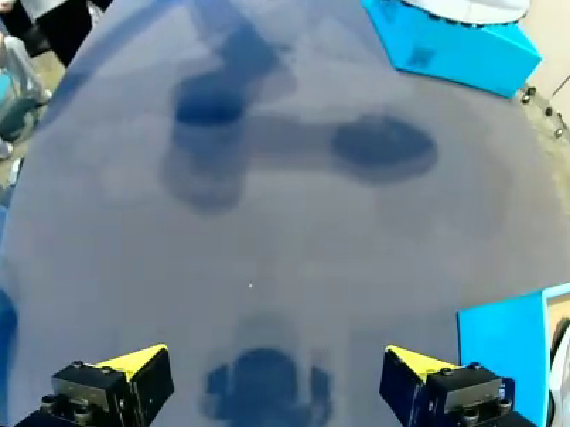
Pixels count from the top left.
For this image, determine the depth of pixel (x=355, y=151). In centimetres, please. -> Roughly 38.2 centimeters.
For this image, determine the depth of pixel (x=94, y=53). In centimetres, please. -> Roughly 46.7 centimeters.
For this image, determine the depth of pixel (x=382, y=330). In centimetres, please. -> Roughly 29.5 centimeters.
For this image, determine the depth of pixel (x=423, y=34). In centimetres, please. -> Roughly 38.3 centimeters.
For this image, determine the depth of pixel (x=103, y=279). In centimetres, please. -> Roughly 29.8 centimeters.
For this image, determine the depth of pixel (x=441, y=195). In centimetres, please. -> Roughly 36.6 centimeters.
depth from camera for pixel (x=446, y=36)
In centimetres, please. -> Roughly 37.5 centimeters.
